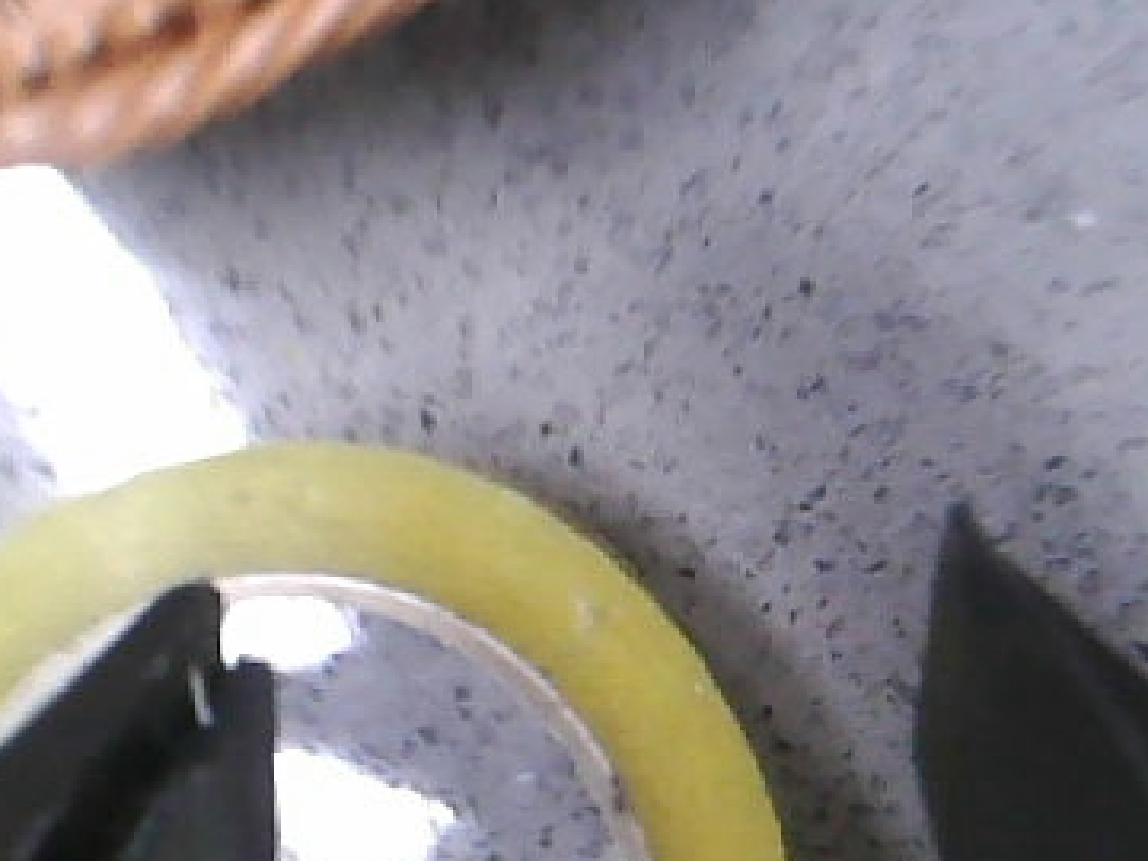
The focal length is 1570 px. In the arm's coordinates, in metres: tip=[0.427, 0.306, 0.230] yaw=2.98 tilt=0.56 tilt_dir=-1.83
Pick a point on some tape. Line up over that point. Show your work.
Tape: pixel (416, 527)
Spot straight below the gripper: (565, 654)
Offset right in the picture ≈ -0.016 m
Offset up in the picture ≈ 0.014 m
Picture right, in the arm's axes = (cos(yaw), sin(yaw)) = (cos(2.98), sin(2.98)) = (-0.987, 0.161)
Picture up, in the arm's axes = (-sin(yaw), cos(yaw)) = (-0.161, -0.987)
Move = offset right × picture right + offset up × picture up = -0.016 × (-0.987, 0.161) + 0.014 × (-0.161, -0.987) = (0.014, -0.016) m
Goal = tip + move = (0.427, 0.306) + (0.014, -0.016) = (0.441, 0.290) m
Distance to move = √(0.014² + (-0.016)²) = 0.021 m
Lined up before the move (within 0.02 m)? 0.021 ≥ 0.02, so no
